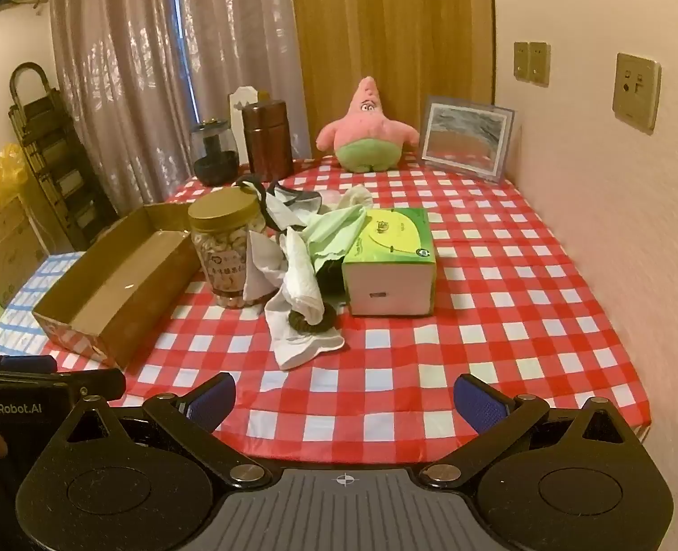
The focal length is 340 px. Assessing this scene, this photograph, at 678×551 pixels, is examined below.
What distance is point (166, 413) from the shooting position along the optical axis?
0.080 meters

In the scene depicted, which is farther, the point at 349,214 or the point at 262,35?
the point at 262,35

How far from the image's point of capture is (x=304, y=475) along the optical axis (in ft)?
0.193

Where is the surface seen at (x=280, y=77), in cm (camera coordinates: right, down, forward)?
(-30.1, -102.0, 149.3)

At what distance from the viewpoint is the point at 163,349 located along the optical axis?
1.247ft

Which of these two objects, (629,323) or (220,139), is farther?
(220,139)

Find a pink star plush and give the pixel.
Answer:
(368, 129)

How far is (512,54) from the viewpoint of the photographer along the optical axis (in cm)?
56.6

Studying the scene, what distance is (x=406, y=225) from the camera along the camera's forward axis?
1.284 feet

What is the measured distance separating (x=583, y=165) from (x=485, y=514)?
0.532 m

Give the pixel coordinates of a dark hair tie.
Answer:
(312, 322)

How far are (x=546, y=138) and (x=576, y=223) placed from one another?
0.190 metres

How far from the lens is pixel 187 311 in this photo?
43.6 cm

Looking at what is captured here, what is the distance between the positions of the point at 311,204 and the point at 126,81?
1898mm

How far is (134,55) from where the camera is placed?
53.45 inches

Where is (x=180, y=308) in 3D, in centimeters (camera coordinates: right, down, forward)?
(-22.8, 4.5, 44.2)

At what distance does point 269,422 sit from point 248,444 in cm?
3.1

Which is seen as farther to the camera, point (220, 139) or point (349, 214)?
point (220, 139)

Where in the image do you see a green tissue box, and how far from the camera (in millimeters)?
(393, 264), 340 millimeters

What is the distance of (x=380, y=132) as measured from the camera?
0.703 meters

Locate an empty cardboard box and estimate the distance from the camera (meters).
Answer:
(117, 291), 0.484 meters

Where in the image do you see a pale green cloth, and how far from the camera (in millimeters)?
(332, 237), 394 millimeters
